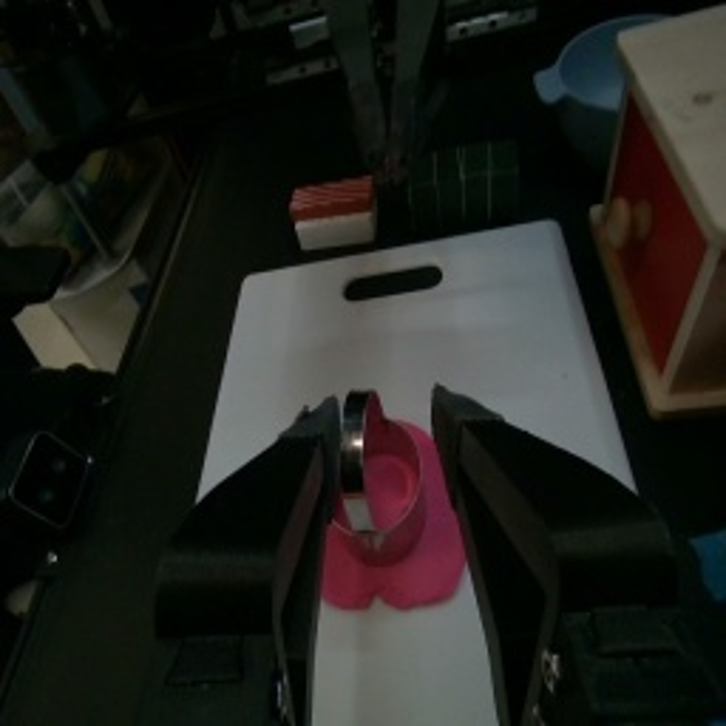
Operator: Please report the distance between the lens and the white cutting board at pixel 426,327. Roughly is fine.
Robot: 326 millimeters
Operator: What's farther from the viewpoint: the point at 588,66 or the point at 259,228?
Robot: the point at 259,228
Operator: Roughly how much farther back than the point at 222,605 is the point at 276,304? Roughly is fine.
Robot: 310 millimeters
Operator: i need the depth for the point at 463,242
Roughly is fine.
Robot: 362 millimeters
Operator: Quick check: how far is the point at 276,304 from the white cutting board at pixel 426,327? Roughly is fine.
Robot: 134 millimeters
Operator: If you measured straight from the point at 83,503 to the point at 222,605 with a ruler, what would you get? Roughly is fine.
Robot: 314 millimeters
